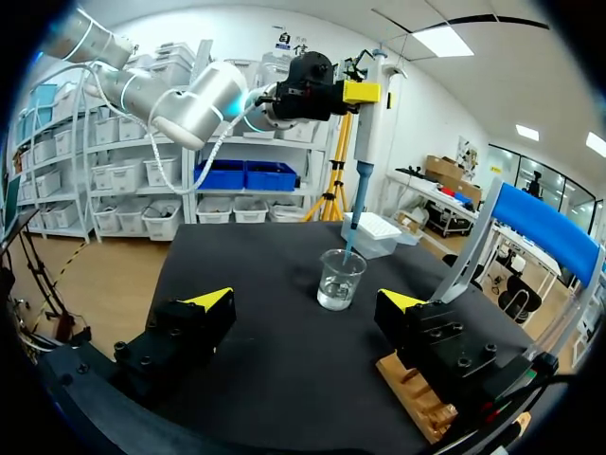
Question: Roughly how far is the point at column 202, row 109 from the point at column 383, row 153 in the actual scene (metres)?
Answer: 2.67 metres.

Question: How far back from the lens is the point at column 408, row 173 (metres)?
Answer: 2.08 metres.

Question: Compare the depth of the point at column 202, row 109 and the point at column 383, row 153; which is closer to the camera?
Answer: The point at column 202, row 109.

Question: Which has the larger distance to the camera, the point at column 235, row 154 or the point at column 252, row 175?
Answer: The point at column 235, row 154.

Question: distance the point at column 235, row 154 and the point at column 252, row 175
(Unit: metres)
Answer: 0.63 metres.

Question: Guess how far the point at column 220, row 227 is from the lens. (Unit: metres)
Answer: 0.48 metres.

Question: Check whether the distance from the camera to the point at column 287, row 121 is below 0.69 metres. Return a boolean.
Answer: True

